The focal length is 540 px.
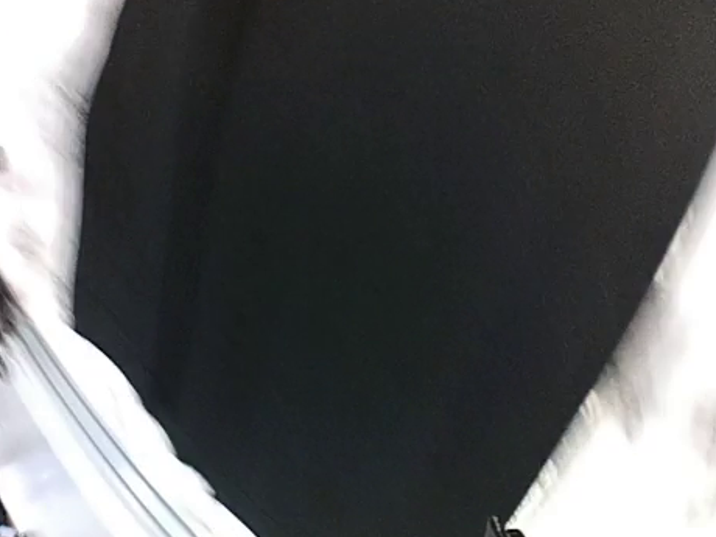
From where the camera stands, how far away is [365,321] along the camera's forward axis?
0.540 feet

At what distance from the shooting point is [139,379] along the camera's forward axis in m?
0.271

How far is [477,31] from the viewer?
5.01 inches

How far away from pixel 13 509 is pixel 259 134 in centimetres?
89.4

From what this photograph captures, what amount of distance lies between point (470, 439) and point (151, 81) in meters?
0.196

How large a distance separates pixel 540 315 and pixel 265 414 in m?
0.121

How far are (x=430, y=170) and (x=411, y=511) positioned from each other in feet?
0.363

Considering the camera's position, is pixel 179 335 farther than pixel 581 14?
Yes

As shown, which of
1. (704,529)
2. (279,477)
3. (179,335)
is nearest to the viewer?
(704,529)

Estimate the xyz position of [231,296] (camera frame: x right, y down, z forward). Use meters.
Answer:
(-0.049, 0.011, 0.204)

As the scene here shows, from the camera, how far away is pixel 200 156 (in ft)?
0.661

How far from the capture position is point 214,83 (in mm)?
190

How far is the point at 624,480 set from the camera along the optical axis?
4.78 inches

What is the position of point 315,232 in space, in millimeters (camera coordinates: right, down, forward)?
(-14, -11, 171)

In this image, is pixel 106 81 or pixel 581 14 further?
pixel 106 81

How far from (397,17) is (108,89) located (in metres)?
0.175

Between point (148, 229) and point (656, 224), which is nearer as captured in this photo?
point (656, 224)

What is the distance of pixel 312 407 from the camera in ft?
0.615

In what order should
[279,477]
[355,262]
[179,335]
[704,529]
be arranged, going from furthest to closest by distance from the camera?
1. [179,335]
2. [279,477]
3. [355,262]
4. [704,529]

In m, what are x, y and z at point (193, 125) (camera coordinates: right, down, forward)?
(-0.065, -0.057, 0.201)

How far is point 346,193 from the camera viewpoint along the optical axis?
0.160m

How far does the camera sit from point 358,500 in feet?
0.595

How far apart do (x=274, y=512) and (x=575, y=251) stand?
0.169 metres
